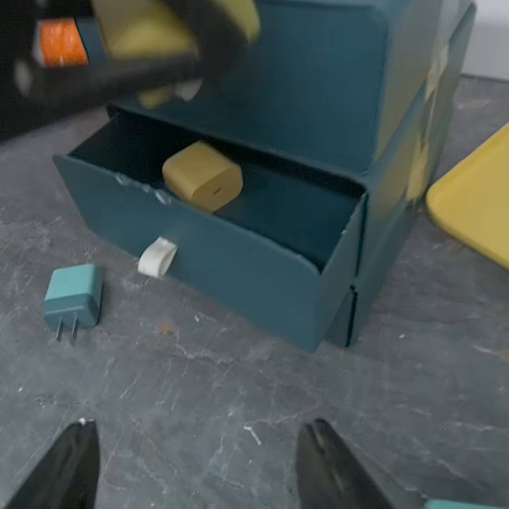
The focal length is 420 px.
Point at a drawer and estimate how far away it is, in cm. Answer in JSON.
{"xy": [269, 256], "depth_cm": 19.0}
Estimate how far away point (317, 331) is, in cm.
20.6
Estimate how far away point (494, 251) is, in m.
0.32
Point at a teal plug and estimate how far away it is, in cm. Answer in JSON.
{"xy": [73, 292], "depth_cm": 34.3}
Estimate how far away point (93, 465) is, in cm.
9.1
